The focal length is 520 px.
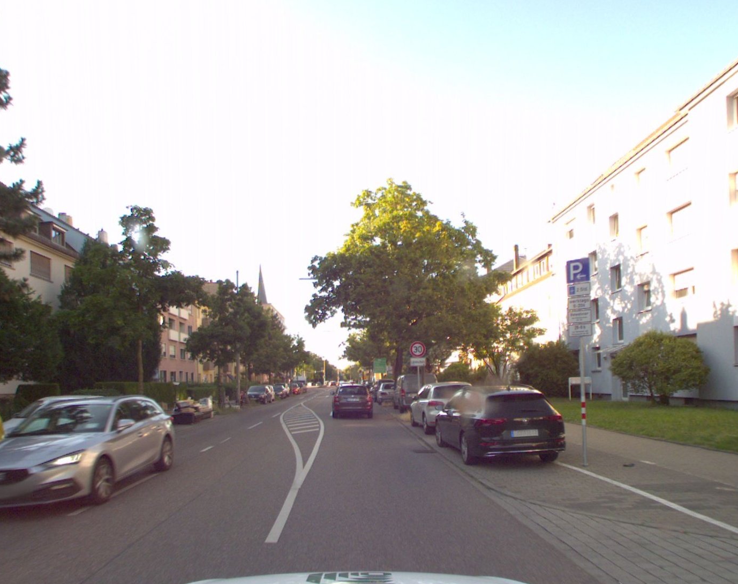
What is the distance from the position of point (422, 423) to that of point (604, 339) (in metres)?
18.7

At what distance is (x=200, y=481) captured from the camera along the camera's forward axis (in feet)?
25.6

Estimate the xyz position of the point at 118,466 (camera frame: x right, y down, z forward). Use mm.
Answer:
(-3611, 2444, 6983)

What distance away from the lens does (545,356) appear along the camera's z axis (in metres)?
31.9

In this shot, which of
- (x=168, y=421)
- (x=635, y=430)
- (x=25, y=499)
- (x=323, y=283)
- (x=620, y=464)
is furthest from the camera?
(x=323, y=283)

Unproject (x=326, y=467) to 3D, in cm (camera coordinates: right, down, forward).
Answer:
(-76, 311, 893)

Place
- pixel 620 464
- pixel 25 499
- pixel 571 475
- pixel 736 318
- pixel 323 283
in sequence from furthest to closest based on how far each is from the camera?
pixel 323 283 → pixel 736 318 → pixel 620 464 → pixel 571 475 → pixel 25 499

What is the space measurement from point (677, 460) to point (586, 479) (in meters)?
2.54

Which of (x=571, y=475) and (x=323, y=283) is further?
(x=323, y=283)

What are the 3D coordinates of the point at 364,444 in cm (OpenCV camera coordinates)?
(-12, 377, 1264)

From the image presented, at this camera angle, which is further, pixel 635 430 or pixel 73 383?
pixel 73 383

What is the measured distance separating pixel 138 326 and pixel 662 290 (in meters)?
22.4

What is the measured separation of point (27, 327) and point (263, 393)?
20.4 m

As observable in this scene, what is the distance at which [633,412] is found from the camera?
59.4 feet

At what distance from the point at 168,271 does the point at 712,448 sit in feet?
53.0

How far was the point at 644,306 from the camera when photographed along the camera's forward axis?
86.8ft

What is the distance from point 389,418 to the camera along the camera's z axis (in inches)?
836

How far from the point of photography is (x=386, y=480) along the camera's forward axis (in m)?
7.68

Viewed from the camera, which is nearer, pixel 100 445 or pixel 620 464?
pixel 100 445

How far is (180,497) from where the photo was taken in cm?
652

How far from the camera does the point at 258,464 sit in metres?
9.40

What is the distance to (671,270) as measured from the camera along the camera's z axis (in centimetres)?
2415

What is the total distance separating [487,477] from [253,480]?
373 centimetres
